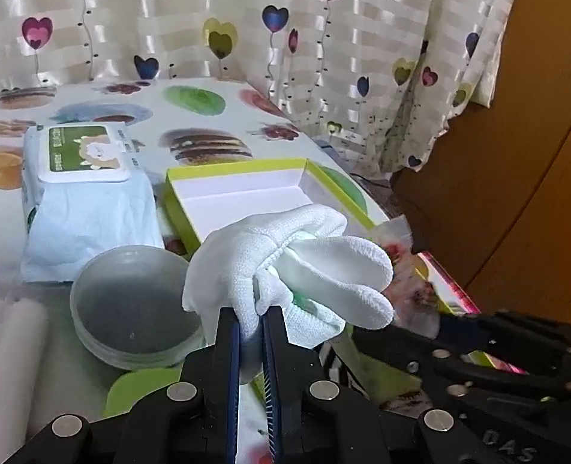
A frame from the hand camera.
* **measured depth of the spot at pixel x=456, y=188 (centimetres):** 95.7
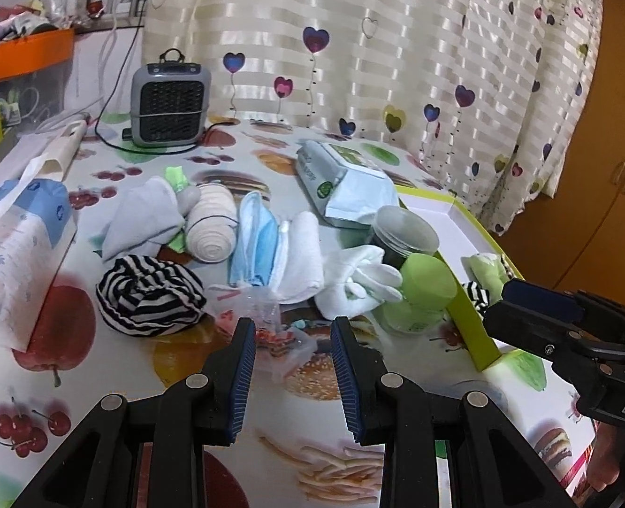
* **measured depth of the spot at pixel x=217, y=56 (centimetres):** 46.6
